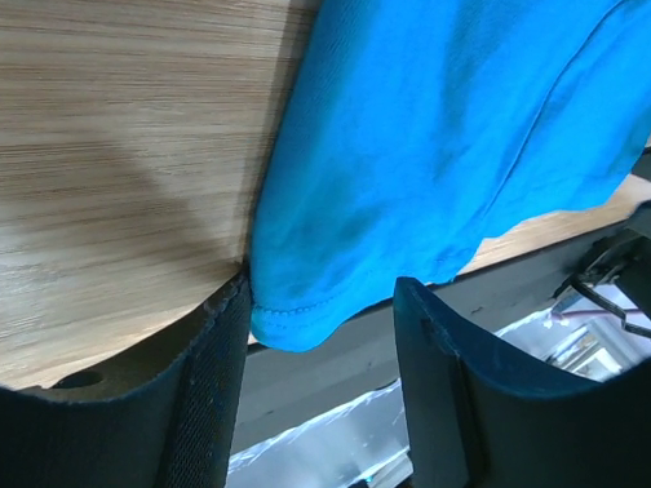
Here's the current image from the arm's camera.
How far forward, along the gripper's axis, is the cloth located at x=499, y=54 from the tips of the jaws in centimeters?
2.4
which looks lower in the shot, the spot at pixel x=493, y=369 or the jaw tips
the spot at pixel x=493, y=369
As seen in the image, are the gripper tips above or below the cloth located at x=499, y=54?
below
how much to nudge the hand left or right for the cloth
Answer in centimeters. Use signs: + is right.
4.2
